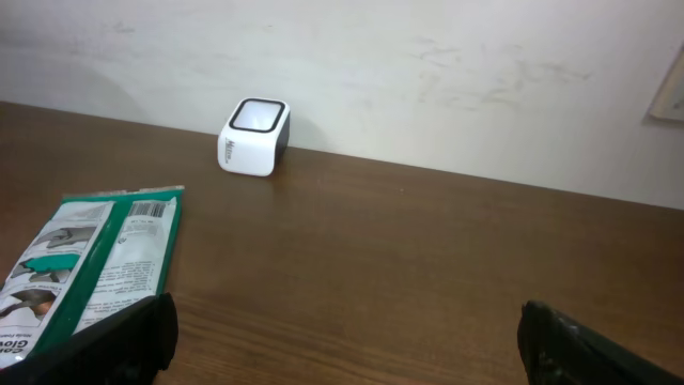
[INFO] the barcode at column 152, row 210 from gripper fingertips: 37.7 centimeters
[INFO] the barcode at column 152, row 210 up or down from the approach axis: down
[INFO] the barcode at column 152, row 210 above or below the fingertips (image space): above
